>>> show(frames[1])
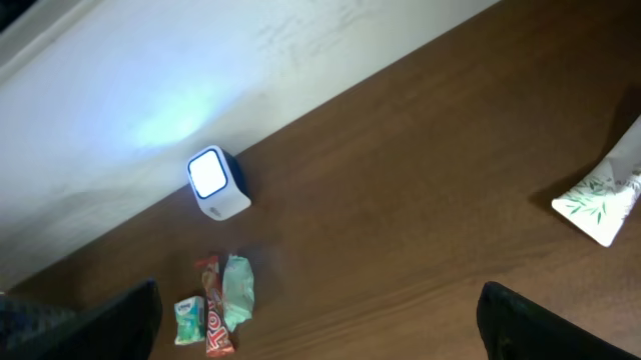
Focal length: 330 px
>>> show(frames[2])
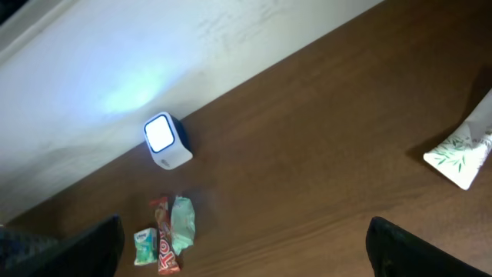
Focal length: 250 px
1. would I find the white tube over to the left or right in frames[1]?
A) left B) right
B)
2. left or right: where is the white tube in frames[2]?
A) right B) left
A)
